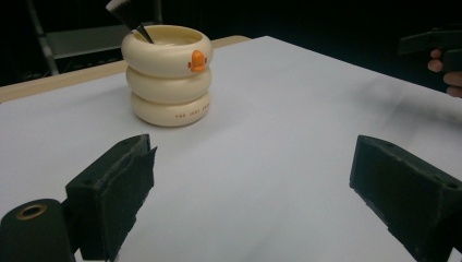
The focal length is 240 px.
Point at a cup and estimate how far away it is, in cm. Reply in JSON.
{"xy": [167, 73], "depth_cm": 24.7}
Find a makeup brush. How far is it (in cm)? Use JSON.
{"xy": [121, 13], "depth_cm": 23.8}
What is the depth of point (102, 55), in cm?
194.0
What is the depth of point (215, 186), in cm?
23.2
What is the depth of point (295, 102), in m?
0.38
